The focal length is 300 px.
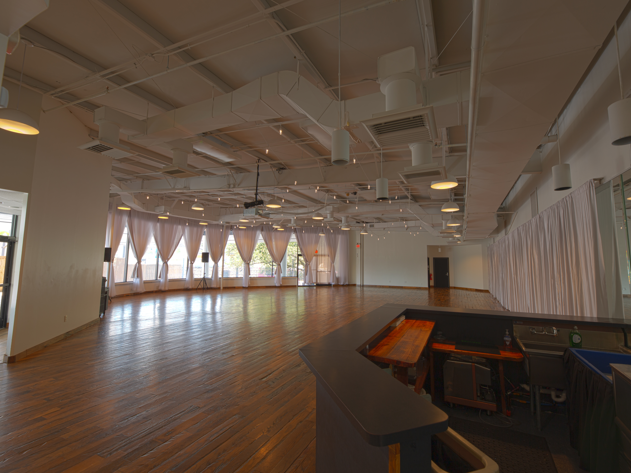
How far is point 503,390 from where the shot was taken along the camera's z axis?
3.32m

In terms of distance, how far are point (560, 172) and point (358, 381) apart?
372 centimetres

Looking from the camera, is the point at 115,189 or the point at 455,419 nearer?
the point at 455,419

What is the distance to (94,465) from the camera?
99.1 inches

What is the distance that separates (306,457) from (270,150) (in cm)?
633

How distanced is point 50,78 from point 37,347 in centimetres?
456

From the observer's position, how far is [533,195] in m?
7.08

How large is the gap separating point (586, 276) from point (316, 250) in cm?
1568

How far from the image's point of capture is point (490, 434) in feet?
9.87

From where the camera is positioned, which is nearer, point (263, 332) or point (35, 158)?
point (35, 158)

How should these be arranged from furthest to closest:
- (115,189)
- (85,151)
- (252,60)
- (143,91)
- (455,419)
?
(115,189) > (85,151) > (143,91) > (252,60) > (455,419)

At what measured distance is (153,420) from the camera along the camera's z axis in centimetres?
318

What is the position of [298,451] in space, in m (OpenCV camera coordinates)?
(-0.14, 1.86, 2.63)

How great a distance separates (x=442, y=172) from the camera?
12.5ft

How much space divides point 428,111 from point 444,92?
1.40 m

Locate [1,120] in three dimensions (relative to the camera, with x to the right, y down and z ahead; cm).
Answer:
(-328, -121, 335)

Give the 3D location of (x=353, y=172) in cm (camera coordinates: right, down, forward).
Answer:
(101, -164, 779)

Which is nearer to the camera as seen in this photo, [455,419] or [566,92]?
[566,92]

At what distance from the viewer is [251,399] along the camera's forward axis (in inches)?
143

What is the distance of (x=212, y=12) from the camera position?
340cm

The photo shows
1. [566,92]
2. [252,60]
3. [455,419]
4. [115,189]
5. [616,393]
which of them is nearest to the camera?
[616,393]

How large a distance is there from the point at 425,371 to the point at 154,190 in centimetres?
957

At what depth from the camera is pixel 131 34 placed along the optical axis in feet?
12.7
